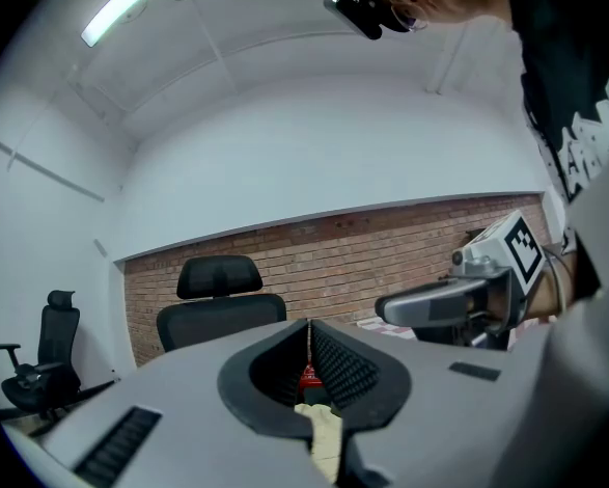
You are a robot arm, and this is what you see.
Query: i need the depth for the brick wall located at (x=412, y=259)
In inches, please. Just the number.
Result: 36.0
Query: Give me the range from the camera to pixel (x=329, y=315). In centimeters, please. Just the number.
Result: 90.8
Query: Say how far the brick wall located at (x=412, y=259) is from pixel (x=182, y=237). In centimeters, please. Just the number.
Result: 162.8
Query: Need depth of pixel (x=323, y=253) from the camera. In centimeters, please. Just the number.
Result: 99.0
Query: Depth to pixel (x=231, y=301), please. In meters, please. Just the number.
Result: 0.620
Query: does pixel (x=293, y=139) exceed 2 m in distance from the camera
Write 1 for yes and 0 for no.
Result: 0
